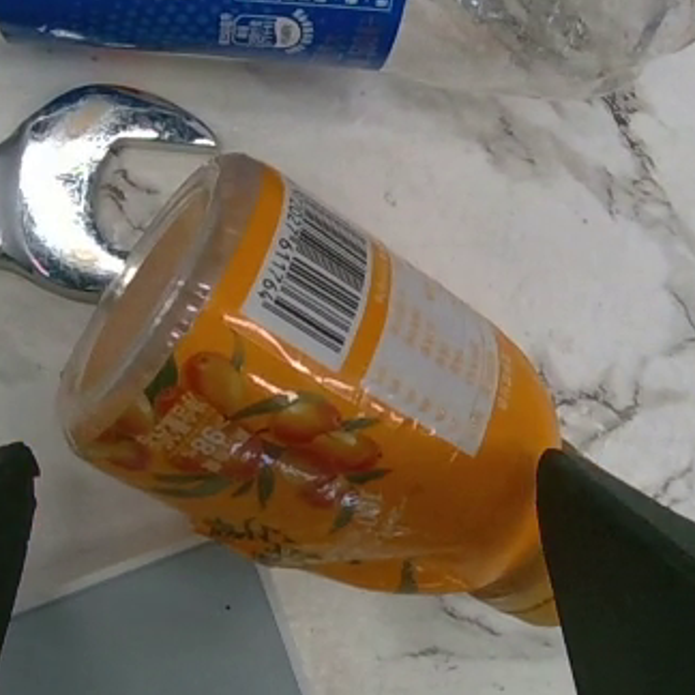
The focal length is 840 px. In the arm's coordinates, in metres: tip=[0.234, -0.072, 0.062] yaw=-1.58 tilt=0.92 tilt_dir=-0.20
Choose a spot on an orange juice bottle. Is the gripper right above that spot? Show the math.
Orange juice bottle: pixel (269, 374)
Spot straight below the gripper: (284, 468)
Error right in the picture ≈ -0.006 m
Error up in the picture ≈ 0.017 m
Picture right, in the arm's axes = (cos(yaw), sin(yaw)) = (cos(-1.58), sin(-1.58)) = (-0.009, -1.000)
Picture up, in the arm's axes = (-sin(yaw), cos(yaw)) = (1.000, -0.009)
Move = error right × picture right + error up × picture up = -0.006 × (-0.009, -1.000) + 0.017 × (1.000, -0.009) = (0.017, 0.006) m
New position = tip + move = (0.234, -0.072) + (0.017, 0.006) = (0.251, -0.066) m
Distance to move = √(0.017² + 0.006²) = 0.018 m
Lined up (within 0.02 m)? 0.018 < 0.02, so yes
